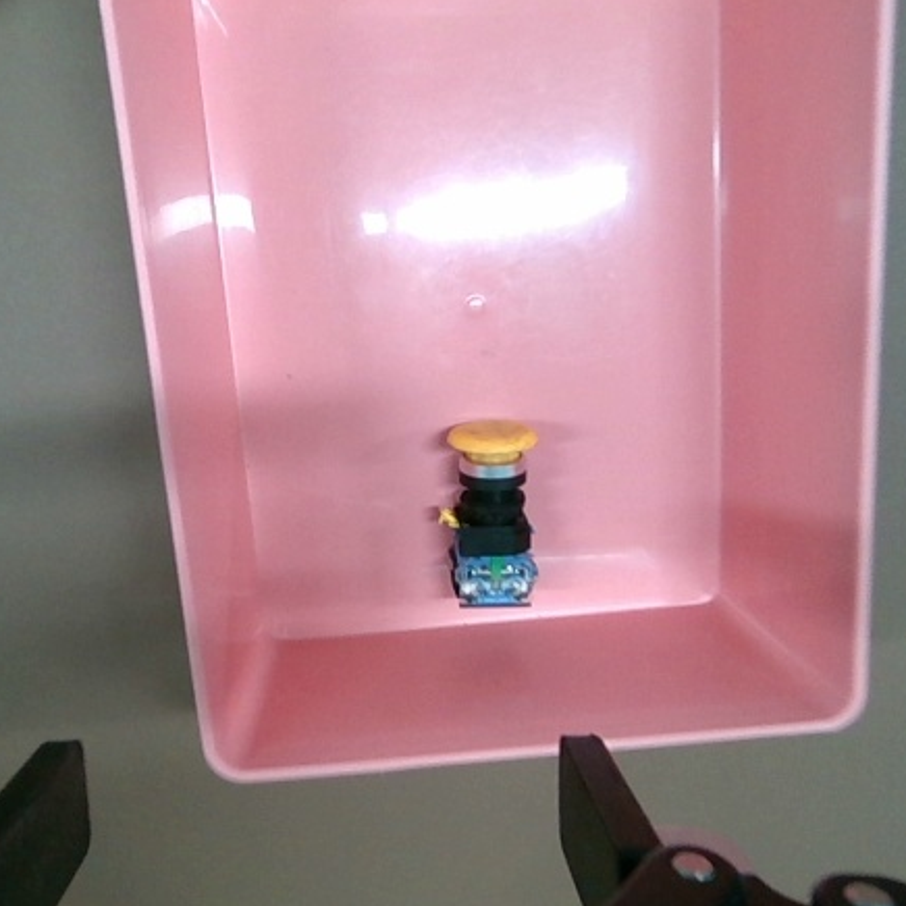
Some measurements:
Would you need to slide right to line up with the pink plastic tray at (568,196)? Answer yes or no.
Yes
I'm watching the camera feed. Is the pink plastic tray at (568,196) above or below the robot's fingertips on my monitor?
In the photo, the pink plastic tray at (568,196) is above the robot's fingertips.
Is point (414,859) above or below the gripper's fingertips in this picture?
In the picture, point (414,859) is below the gripper's fingertips.
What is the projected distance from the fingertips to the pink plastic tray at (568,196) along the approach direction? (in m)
0.199 meters ahead.
